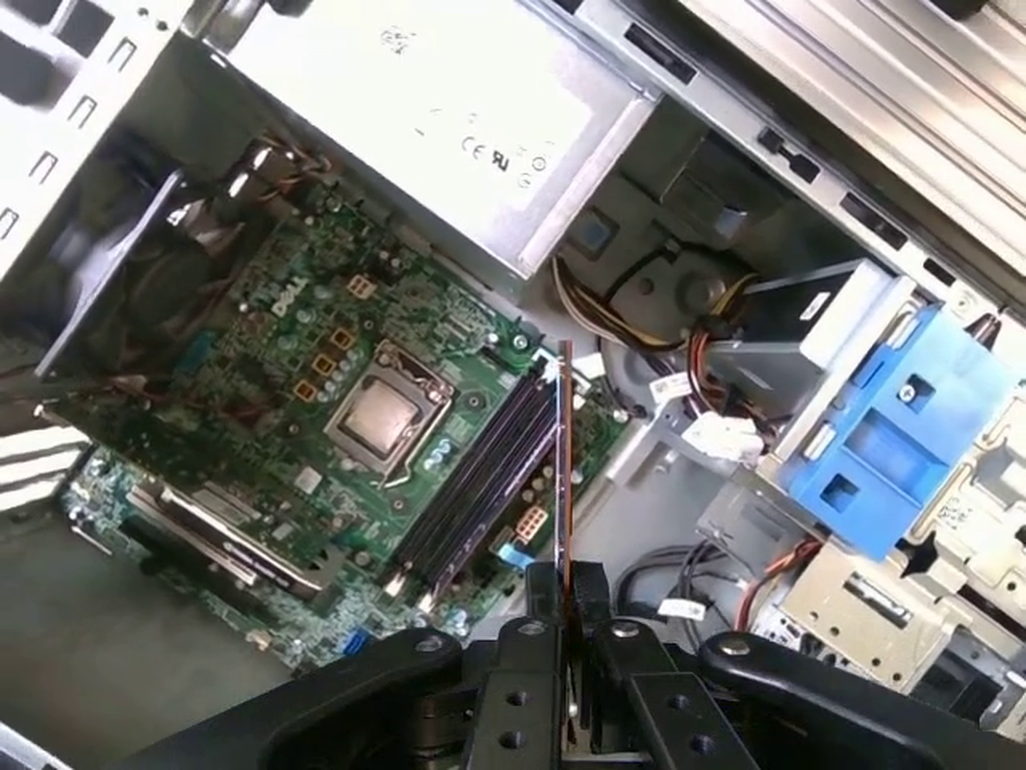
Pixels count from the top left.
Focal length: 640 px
**What's the actual width across the blue drive bracket at pixel x=920, y=400? Measure in m.**
0.045 m

**How far does the green motherboard at pixel x=343, y=377 sit from the blue drive bracket at pixel x=920, y=400? Measure in m.**
0.282 m

**What is the maximum extent of the blue drive bracket at pixel x=920, y=400? Measure in m.**
0.081 m

**Tell me the distance from the camera to the blue drive bracket at pixel x=920, y=400. Measure in m.**
0.221 m

